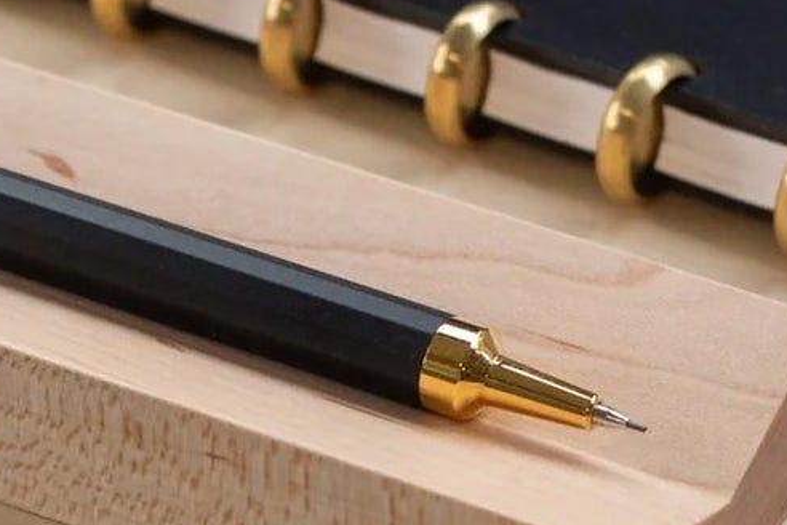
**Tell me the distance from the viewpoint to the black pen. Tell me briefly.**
64.4 centimetres, roughly.

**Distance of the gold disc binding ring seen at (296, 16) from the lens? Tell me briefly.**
Depth: 70.7 centimetres.

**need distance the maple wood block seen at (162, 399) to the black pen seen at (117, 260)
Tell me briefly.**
Roughly 2.4 centimetres in a straight line.

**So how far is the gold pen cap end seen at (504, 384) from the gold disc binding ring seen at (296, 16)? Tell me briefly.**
Roughly 10.0 centimetres in a straight line.

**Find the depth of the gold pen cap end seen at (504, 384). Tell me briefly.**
Roughly 62.4 centimetres from the viewpoint.

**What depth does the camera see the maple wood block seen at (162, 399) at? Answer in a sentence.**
It's about 62.8 centimetres away.

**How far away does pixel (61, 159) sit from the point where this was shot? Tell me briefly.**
Maybe 66.7 centimetres.

